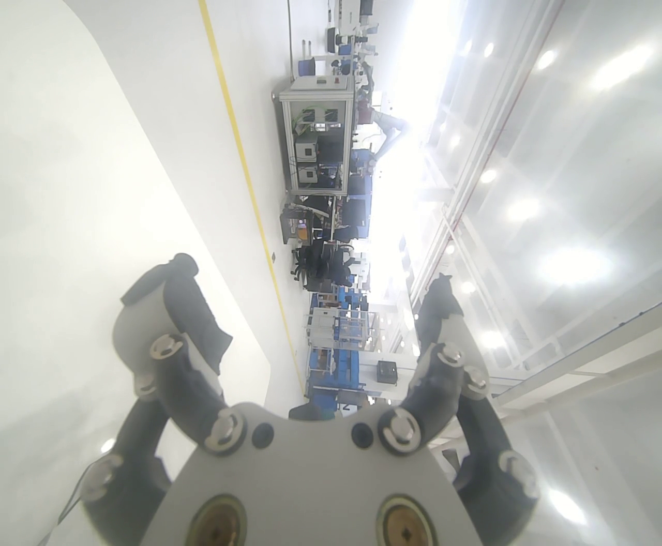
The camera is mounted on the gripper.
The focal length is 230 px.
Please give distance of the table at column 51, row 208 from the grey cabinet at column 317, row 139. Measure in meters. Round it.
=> 3.0
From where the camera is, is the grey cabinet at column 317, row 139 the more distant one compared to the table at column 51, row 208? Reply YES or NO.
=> YES
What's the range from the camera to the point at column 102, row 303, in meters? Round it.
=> 0.3
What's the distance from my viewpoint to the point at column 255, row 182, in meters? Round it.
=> 2.2
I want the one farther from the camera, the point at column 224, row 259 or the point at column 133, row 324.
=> point at column 224, row 259
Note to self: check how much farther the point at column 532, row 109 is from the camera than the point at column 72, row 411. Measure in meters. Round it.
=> 3.8
